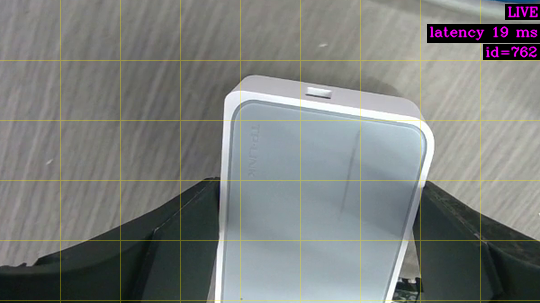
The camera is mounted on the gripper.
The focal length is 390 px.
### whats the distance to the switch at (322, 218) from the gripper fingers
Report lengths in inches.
The straight-line distance between the gripper tips and the switch at (322, 218) is 0.6 inches.

